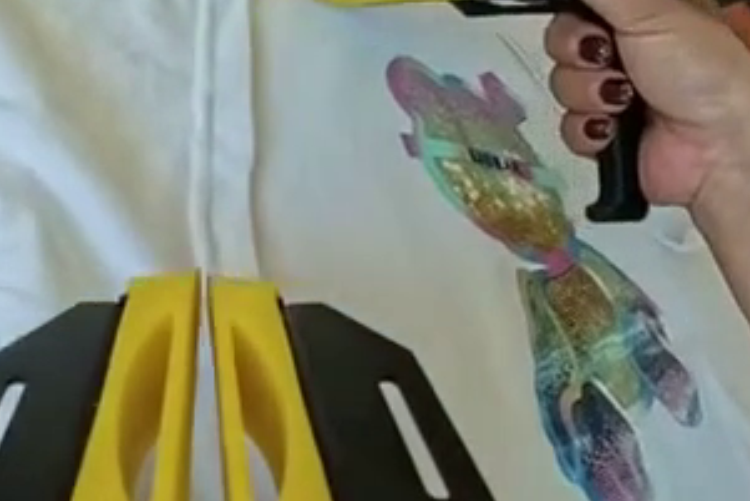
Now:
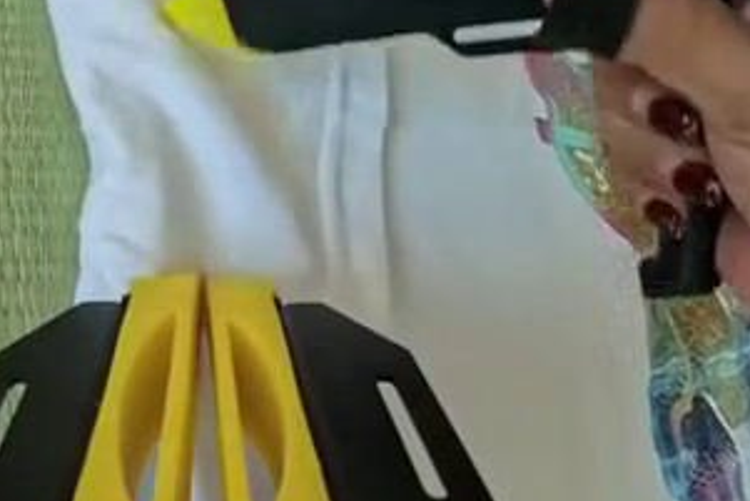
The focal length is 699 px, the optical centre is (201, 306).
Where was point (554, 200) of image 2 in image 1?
[424, 212]
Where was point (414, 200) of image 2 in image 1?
[282, 228]
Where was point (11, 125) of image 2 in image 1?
out of view
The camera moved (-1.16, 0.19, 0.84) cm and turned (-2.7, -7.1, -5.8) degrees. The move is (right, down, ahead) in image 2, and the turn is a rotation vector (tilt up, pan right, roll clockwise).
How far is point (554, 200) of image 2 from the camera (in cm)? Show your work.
In image 1: (424, 212)
Lens distortion: too large to triangulate
Depth by eye ≈ 27.9 cm
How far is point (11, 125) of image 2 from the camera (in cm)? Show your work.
In image 1: out of view, so can't triangulate
Depth by eye ≈ 20.6 cm
